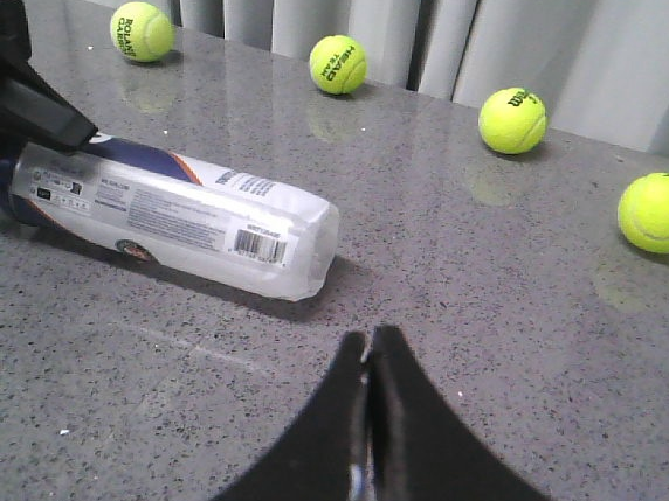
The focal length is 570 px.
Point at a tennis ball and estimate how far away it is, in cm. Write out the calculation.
Position in the image: (663, 206)
Edges: (664, 173), (664, 252)
Span in pixels = 252 - 173 = 79 px
Real span: about 6.3 cm
Depth = focal length * real span / span in pixels = 570 * 6.3 / 79 = 45.5 cm
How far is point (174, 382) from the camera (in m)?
0.321
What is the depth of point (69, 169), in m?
0.368
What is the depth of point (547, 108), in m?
0.704
